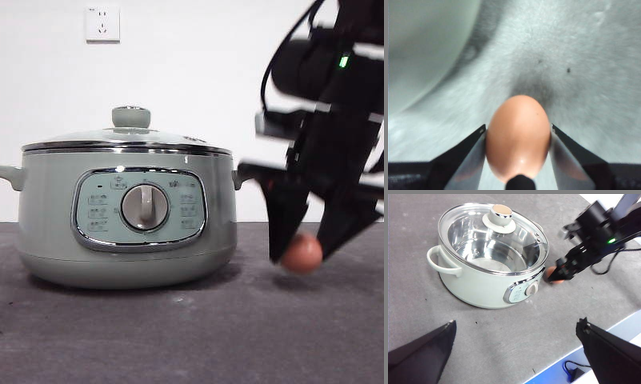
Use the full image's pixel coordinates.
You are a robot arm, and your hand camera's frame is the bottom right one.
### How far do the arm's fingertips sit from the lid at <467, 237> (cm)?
37.4

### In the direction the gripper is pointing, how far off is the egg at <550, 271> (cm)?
40.0

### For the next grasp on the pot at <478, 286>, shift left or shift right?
left

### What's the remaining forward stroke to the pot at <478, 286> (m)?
0.214

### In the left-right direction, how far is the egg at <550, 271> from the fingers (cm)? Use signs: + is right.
9.6

